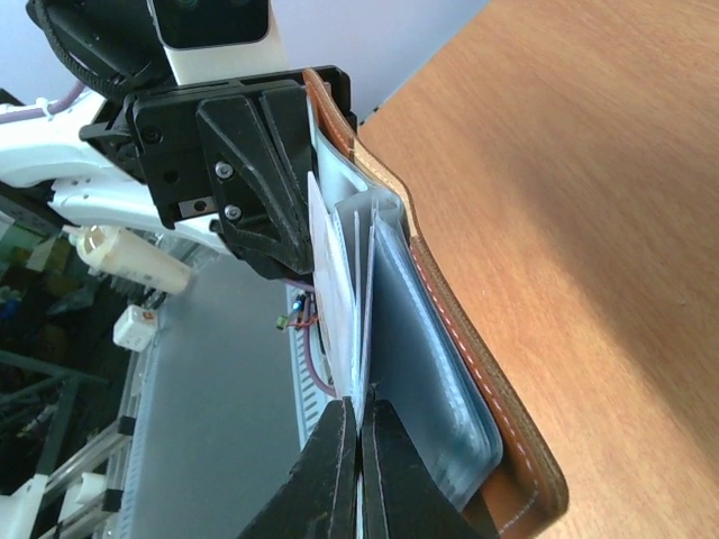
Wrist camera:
I'd like the distance from the camera to the spot at pixel [598, 161].
=> ~34.7 cm
I'd like the distance from the camera to the thin whitish card near [337, 258].
=> ~11.2 cm
I'd like the distance from the camera to the spot at pixel [437, 197].
=> ~45.8 cm
I'd like the distance from the camera to the pockets near [360, 407].
=> ~8.7 cm
I'd like the distance from the camera to the spot at pixel [196, 66].
=> ~18.1 cm
I'd like the distance from the camera to the spot at pixel [689, 484].
=> ~22.6 cm
Hey, which is nearer the camera, the spot at pixel [715, 149] or the spot at pixel [201, 428]?
=> The spot at pixel [715, 149]
